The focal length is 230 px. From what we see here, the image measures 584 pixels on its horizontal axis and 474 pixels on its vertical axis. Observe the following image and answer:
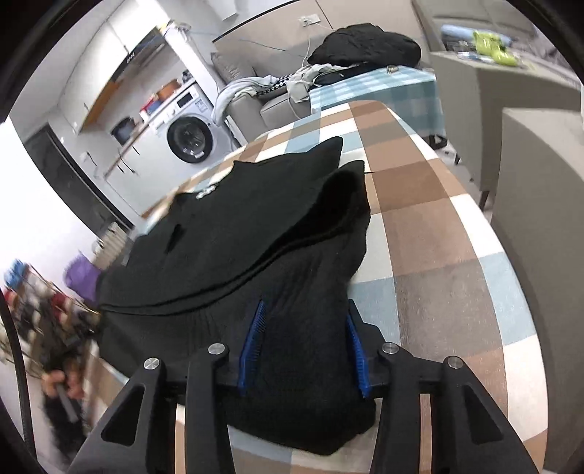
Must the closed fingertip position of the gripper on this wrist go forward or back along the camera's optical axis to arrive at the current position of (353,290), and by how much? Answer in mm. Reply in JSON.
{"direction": "forward", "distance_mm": 24}

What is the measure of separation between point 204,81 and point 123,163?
5.158 feet

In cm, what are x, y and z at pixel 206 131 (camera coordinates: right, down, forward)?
(-82.6, -105.0, 158.6)

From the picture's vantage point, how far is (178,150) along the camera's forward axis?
175.5 centimetres

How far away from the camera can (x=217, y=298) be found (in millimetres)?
185

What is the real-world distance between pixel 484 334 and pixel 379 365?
0.276 ft

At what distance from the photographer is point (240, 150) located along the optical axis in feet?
1.605

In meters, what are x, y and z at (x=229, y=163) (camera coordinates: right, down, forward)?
(-0.167, -0.204, 0.464)

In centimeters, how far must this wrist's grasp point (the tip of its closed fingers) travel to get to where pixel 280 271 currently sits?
4.9

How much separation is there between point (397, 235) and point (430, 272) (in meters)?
0.042

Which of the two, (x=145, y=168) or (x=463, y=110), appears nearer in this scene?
(x=463, y=110)

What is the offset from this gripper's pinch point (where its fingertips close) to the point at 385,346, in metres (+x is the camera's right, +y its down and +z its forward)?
(0.031, -0.001, -0.054)

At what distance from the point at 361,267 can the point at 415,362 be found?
0.332ft

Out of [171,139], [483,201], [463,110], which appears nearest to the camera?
[463,110]

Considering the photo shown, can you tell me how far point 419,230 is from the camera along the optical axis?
157mm

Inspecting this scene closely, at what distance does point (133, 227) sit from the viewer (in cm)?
249.0

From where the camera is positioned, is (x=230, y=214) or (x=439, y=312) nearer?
(x=439, y=312)

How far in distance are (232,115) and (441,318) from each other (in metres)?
1.762

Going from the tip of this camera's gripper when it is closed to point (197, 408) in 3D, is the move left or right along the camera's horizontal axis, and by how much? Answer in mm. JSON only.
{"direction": "left", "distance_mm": 31}

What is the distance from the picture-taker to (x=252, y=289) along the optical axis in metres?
0.173

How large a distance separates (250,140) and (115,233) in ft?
4.103

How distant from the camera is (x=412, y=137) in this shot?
0.769ft

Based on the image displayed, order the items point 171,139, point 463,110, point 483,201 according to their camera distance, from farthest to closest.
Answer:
point 171,139 → point 483,201 → point 463,110

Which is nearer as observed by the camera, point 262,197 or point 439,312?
point 439,312

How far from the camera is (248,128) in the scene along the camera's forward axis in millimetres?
1463

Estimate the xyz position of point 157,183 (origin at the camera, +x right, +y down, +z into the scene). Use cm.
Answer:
(-173.6, -83.8, 217.8)

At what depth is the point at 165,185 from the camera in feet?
7.222
